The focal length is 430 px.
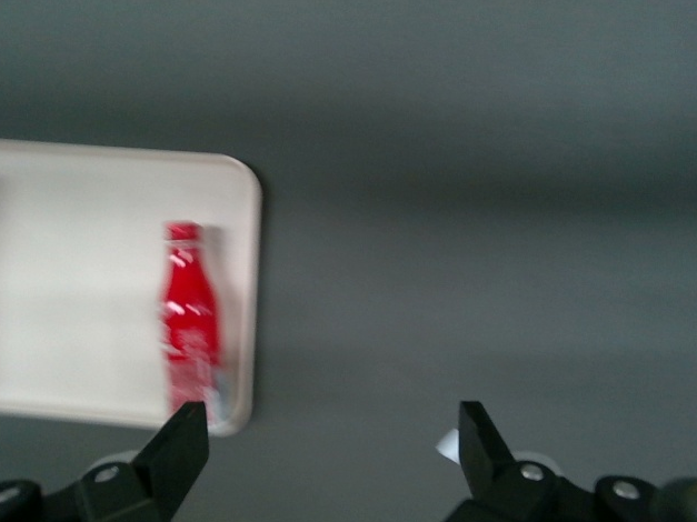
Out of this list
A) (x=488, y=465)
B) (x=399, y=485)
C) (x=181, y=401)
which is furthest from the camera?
(x=399, y=485)

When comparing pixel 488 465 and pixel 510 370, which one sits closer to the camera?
pixel 488 465

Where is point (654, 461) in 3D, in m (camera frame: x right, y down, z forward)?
(0.294, 0.193, 0.403)

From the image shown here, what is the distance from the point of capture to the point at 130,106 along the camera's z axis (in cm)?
41.0

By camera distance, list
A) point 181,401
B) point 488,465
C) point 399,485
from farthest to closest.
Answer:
point 399,485 > point 181,401 > point 488,465

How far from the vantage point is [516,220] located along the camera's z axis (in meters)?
0.396

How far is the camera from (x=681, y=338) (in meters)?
0.394

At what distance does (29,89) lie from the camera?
41.5 cm

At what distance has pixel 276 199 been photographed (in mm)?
408

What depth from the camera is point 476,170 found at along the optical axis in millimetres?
395

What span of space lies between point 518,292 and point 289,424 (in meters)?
0.256

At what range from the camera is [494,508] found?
7.7 cm

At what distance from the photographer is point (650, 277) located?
0.392 meters

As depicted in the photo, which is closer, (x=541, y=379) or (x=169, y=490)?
(x=169, y=490)

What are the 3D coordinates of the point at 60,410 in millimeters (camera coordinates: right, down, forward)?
(-294, 153, 437)

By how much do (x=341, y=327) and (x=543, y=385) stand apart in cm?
20.1

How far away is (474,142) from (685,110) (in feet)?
0.630

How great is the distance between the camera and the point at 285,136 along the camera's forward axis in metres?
0.404

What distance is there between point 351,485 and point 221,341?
19.3 cm

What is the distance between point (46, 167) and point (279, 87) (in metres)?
0.242

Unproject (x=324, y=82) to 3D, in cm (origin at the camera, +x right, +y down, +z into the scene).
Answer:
(-2.3, -16.6, 39.8)

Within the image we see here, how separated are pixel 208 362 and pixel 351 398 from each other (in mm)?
139

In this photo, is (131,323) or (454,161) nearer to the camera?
(454,161)
